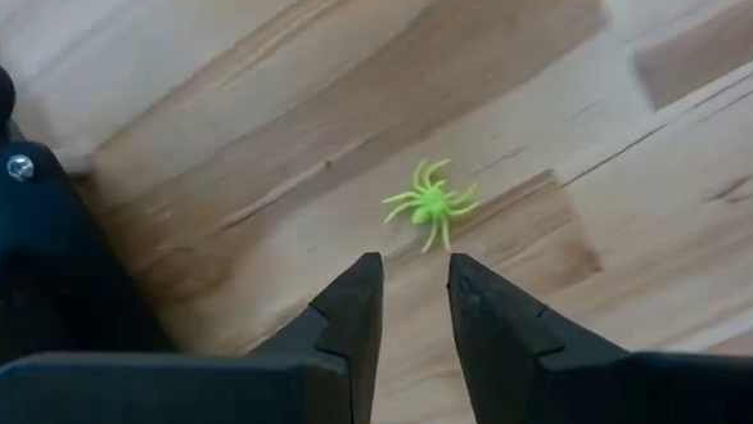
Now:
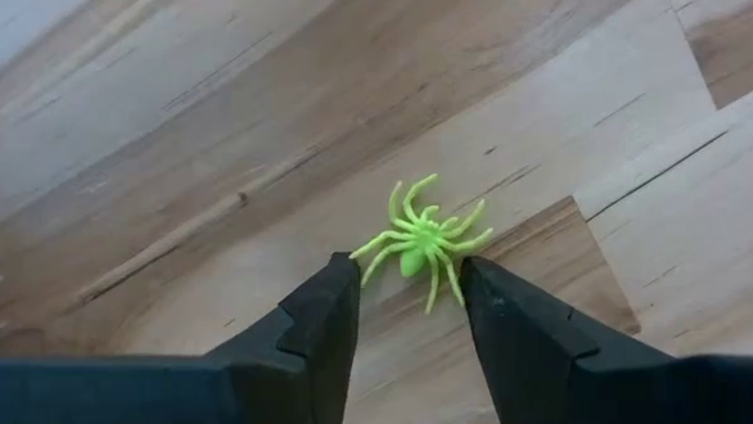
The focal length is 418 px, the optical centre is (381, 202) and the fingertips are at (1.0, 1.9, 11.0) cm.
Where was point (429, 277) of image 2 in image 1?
[430, 227]
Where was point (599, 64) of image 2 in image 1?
[569, 79]
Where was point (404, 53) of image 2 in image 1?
[435, 73]
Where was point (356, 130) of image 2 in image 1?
[404, 121]
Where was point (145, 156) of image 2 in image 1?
[266, 136]
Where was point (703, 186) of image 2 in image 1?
[645, 163]
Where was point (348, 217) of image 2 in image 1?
[389, 181]
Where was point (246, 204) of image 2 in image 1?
[330, 168]
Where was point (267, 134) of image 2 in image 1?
[346, 124]
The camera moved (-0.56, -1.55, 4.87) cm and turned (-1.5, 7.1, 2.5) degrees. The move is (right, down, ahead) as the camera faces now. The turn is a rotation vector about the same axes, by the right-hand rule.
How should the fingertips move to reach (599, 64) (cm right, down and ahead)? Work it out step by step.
In image 1: (569, 79)
Lens distortion: small
With the camera's turn undone = (569, 79) rotated by (1.5, -7.1, -2.5) degrees = (506, 66)
Disparity in x = 506 - 599 = -93 px
Pixels from centre = 506 - 381 = 125 px
Depth = (focal length × move right - pixels from centre × move ahead) / disparity = (418 × (-0.56) - 125 × 4.87) / (-93) = (-234.08 - 608.75) / (-93) = -842.83 / (-93) = 9.1 cm
Right of the camera = (x - centre x) × depth / focal length = (599 - 381) × 9.1 / 418 = 4.7 cm
Down from the camera = (y - centre y) × depth / focal length = (64 - 202) × 9.1 / 418 = -3.0 cm
Offset = (right, down, depth) - fingertips = (4.7, -3.0, 9.1) - (1.0, 1.9, 11.0) = (3.7, -4.9, -1.9) cm
Between the fingers? no
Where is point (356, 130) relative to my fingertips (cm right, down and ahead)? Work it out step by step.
In image 1: (404, 121)
Lens distortion: small
With the camera's turn undone = (404, 121) rotated by (1.5, -7.1, -2.5) degrees = (348, 110)
Disparity in y = 110 - 130 = -20 px
Pixels from centre = 110 - 202 = -92 px
Depth = (focal length × move down - pixels from centre × move ahead) / disparity = (418 × (-1.55) - (-92) × 4.87) / (-20) = (-647.9 - (-448.04)) / (-20) = -199.86 / (-20) = 10.0 cm
Right of the camera = (x - centre x) × depth / focal length = (356 - 381) × 10.0 / 418 = -0.6 cm
Down from the camera = (y - centre y) × depth / focal length = (130 - 202) × 10.0 / 418 = -1.7 cm
Offset = (right, down, depth) - fingertips = (-0.6, -1.7, 10.0) - (1.0, 1.9, 11.0) = (-1.6, -3.6, -1.0) cm
Between the fingers? no
